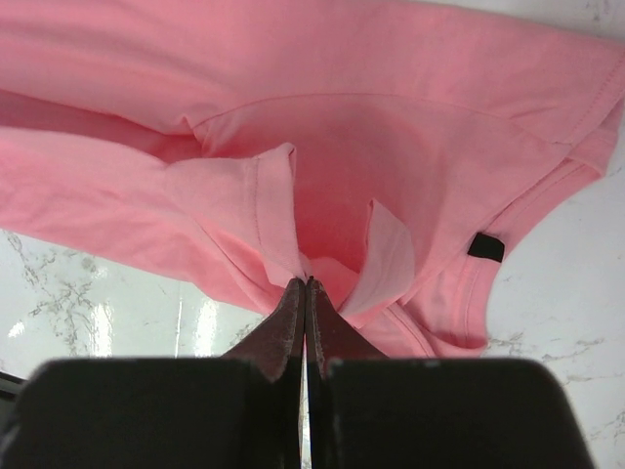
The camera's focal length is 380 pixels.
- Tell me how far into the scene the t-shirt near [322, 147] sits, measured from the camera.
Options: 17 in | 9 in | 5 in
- 9 in
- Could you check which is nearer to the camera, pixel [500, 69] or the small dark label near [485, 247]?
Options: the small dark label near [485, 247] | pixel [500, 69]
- pixel [500, 69]
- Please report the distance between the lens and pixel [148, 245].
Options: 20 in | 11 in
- 11 in
